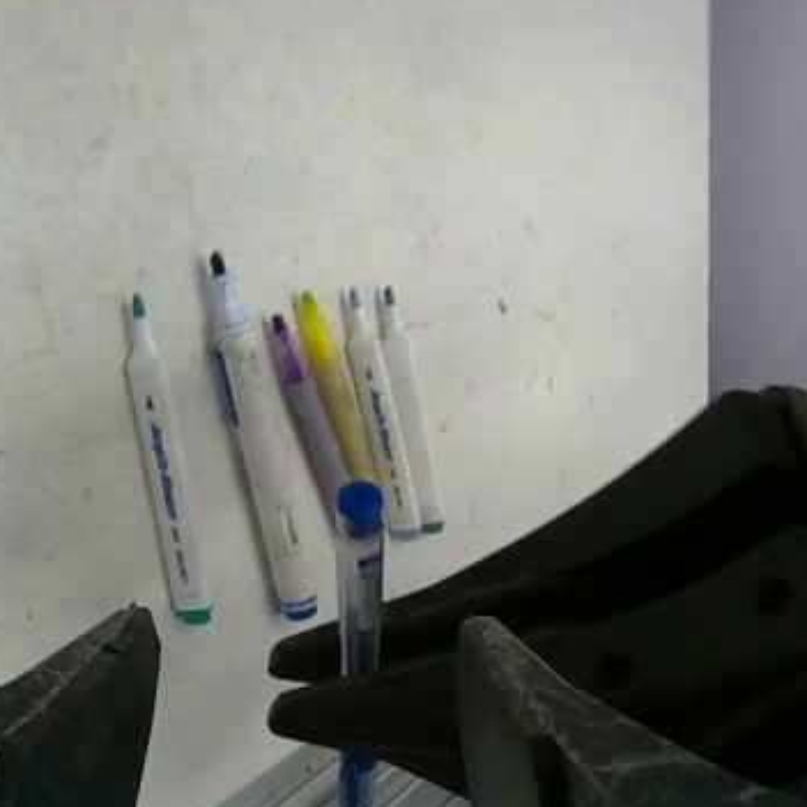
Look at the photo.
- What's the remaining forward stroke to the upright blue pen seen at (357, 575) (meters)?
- 0.019 meters
